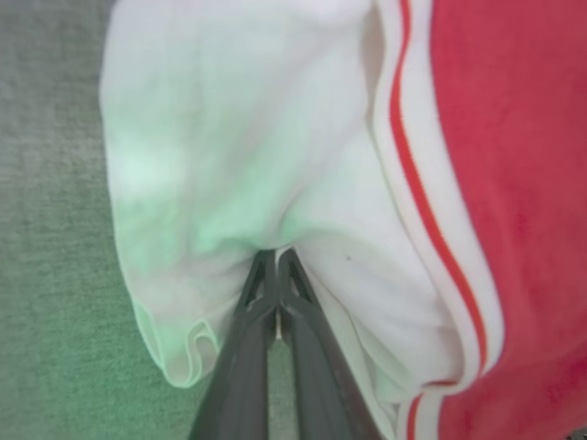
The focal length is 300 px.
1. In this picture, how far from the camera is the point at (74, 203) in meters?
~0.079 m.
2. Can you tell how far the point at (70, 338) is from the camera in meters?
~0.087 m.
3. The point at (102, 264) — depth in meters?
~0.085 m.
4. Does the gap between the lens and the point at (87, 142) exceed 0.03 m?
Yes.
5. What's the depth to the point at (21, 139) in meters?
~0.071 m.
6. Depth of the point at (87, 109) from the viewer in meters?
~0.073 m.
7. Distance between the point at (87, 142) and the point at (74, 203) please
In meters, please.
~0.018 m.
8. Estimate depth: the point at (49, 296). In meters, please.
~0.082 m.
